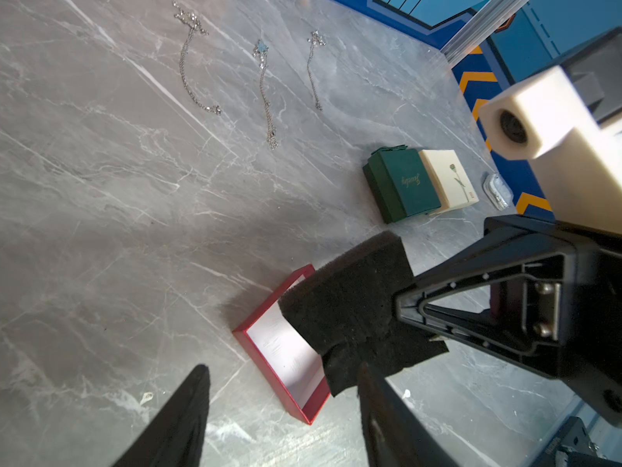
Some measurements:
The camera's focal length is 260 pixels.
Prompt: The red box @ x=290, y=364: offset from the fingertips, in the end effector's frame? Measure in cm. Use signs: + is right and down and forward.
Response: (0.4, 11.4, 9.2)

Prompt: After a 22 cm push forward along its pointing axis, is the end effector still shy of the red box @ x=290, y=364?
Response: No

